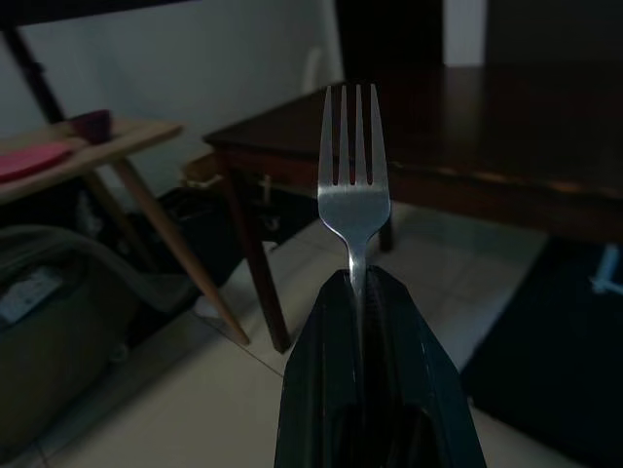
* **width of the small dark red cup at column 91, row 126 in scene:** 7.3 centimetres
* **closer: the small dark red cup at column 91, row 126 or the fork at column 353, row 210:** The fork
